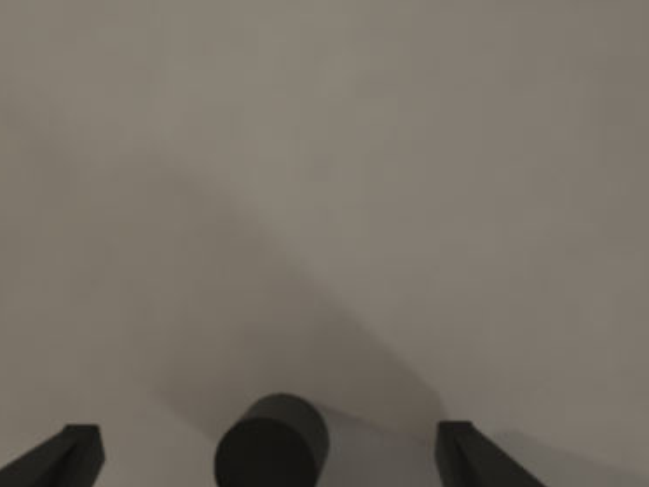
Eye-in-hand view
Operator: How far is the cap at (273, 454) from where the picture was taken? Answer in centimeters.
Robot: 10.6 centimetres
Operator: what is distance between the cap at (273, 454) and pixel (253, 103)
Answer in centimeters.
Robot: 7.6 centimetres
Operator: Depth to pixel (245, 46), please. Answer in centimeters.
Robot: 12.2 centimetres
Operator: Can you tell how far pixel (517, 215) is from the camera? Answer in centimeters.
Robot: 11.3 centimetres
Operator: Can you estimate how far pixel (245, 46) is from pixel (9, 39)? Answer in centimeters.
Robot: 6.3 centimetres
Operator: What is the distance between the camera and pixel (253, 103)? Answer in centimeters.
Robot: 12.2 centimetres
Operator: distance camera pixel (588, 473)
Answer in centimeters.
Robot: 11.2 centimetres
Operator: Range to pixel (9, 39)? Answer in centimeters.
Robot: 13.2 centimetres
